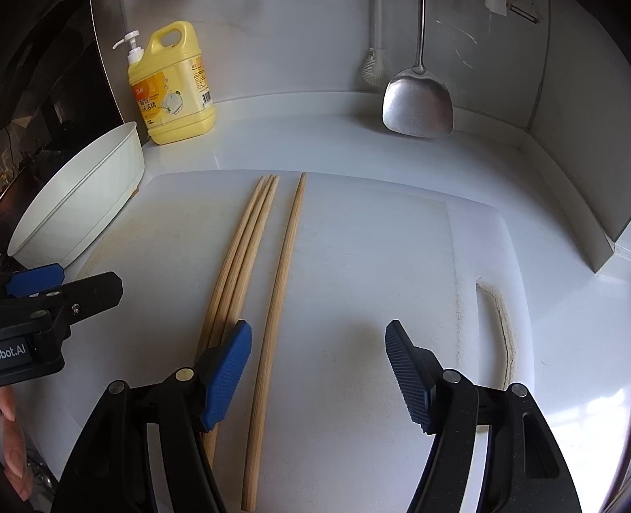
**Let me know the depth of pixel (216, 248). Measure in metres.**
0.171 m

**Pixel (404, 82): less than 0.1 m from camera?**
no

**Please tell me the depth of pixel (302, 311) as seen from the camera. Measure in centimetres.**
13.6 cm

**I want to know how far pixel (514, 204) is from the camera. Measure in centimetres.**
20.3 cm

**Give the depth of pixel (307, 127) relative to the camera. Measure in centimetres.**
32.3 cm

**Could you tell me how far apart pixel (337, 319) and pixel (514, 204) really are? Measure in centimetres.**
23.4 cm

